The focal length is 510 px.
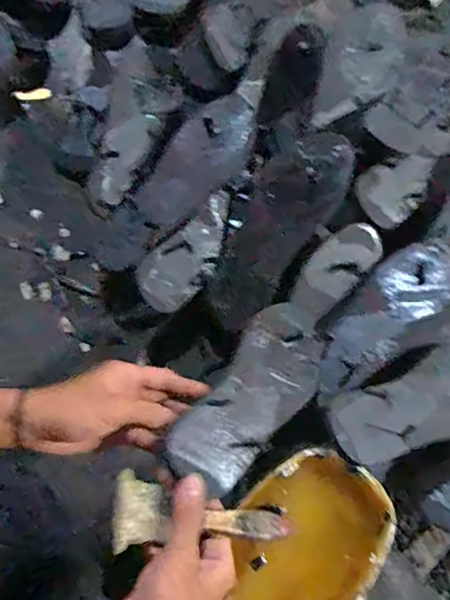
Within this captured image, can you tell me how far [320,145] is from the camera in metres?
0.58

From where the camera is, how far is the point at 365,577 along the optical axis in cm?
46.7

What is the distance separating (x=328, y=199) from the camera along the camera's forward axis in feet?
1.89

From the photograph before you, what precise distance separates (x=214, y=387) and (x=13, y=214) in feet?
1.24

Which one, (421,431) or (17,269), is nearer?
(421,431)

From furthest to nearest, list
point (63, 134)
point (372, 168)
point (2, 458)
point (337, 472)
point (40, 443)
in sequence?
point (63, 134) > point (372, 168) > point (2, 458) > point (337, 472) > point (40, 443)

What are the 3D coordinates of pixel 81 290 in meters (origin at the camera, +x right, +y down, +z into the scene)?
(-0.173, -0.011, 0.614)

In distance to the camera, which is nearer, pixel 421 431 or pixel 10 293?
pixel 421 431

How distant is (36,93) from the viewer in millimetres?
706

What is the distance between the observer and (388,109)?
1.951 feet

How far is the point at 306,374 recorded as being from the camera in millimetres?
517

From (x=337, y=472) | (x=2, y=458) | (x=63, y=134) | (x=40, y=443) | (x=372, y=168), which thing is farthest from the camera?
(x=63, y=134)

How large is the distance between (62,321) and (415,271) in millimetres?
404

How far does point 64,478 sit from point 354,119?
51.6cm

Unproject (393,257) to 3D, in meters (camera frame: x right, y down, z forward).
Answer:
(0.187, -0.047, 0.570)

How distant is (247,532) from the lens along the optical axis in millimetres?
390

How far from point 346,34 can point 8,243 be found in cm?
48.6

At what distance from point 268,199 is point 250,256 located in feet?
0.22

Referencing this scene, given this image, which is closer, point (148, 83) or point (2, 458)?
point (2, 458)

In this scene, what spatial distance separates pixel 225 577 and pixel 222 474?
75mm

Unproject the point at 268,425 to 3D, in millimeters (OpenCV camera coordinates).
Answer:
(40, 114, 459)

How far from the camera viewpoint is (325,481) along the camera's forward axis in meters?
0.48

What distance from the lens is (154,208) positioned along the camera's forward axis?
1.937 feet
